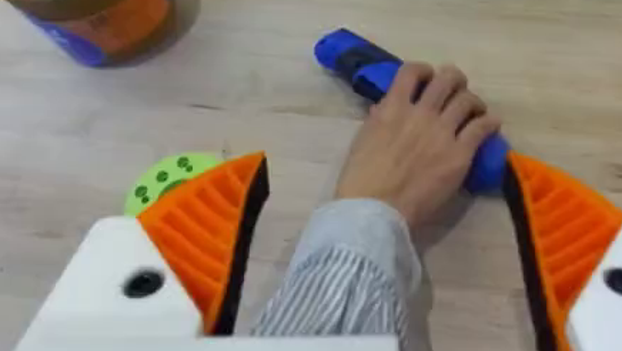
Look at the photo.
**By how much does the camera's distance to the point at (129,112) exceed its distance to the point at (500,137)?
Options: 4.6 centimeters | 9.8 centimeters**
9.8 centimeters

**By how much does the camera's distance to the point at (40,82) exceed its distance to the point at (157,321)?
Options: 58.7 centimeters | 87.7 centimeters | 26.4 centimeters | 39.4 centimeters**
39.4 centimeters

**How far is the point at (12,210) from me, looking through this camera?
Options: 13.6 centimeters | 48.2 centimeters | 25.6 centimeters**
48.2 centimeters

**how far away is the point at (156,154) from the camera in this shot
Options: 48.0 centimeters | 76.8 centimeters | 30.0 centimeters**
48.0 centimeters

